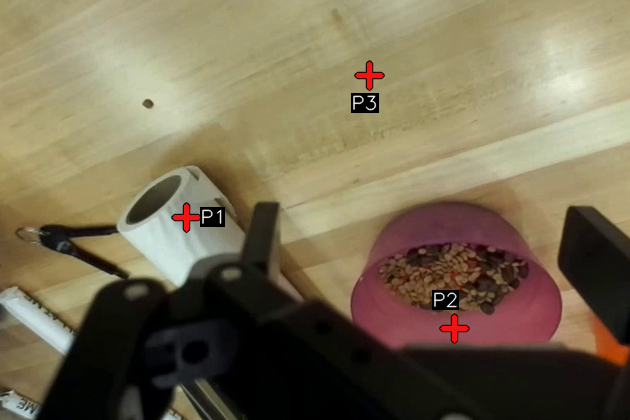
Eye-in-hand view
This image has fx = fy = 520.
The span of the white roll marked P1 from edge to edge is 5 centimetres.
